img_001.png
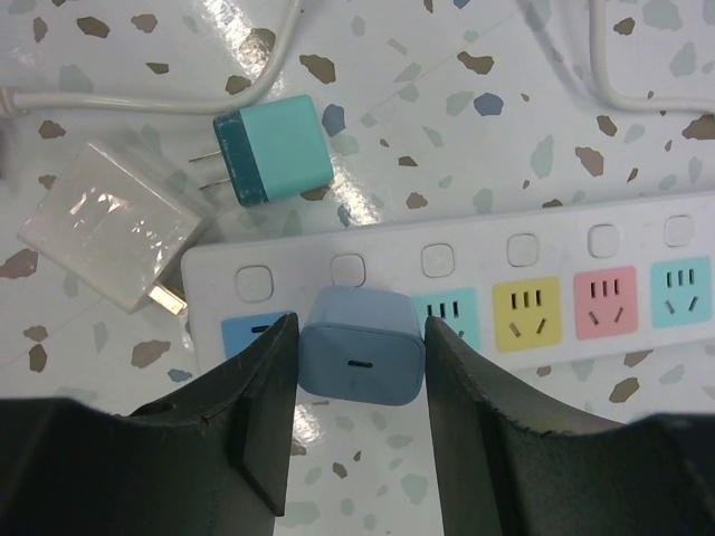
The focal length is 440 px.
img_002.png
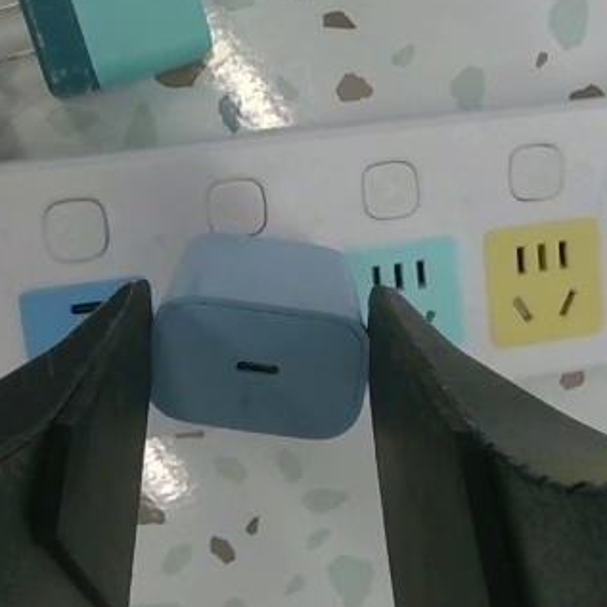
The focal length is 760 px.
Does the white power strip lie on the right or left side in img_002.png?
Right.

